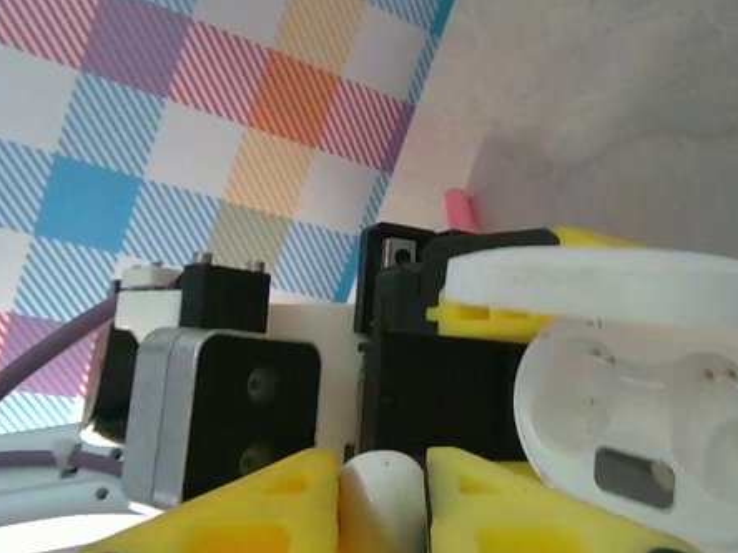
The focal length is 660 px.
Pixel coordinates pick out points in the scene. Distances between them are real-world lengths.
The distance of the spot at (162, 193) from the spot at (62, 411) is about 25.4 centimeters.
The distance of the spot at (723, 155) from the spot at (359, 110) is about 45.5 centimeters.
The distance of the spot at (183, 372) from the spot at (155, 228) is about 60.5 centimeters.
From where the picture was taken, the spot at (723, 155) is about 38.1 centimeters away.
The z-distance from the camera to the spot at (359, 110) is 75.9 centimeters.
